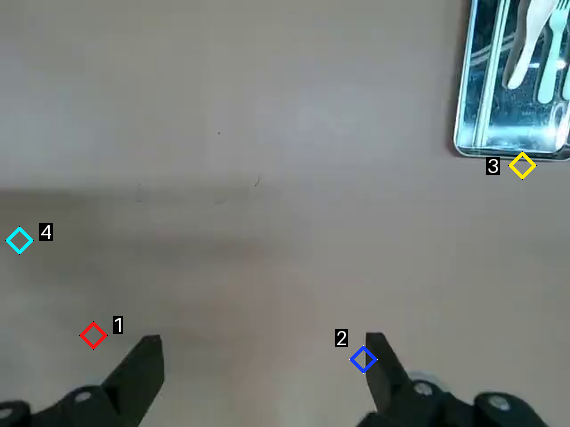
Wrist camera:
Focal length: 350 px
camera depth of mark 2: 0.62 m
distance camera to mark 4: 0.58 m
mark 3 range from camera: 0.56 m
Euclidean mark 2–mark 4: 0.63 m
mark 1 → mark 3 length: 0.79 m
